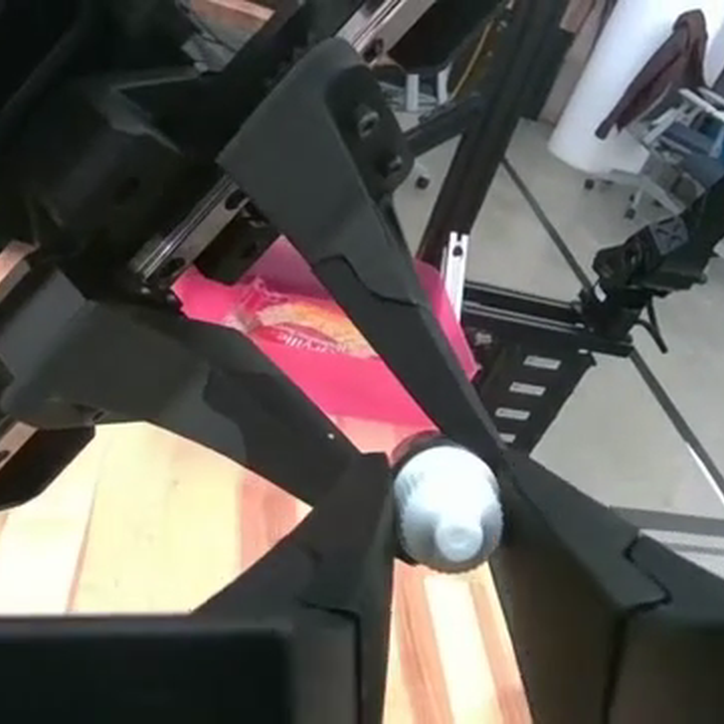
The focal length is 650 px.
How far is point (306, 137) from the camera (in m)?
0.124
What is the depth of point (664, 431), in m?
2.375
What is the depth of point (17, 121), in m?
0.125
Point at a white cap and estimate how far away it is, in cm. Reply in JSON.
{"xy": [445, 481], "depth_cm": 9.4}
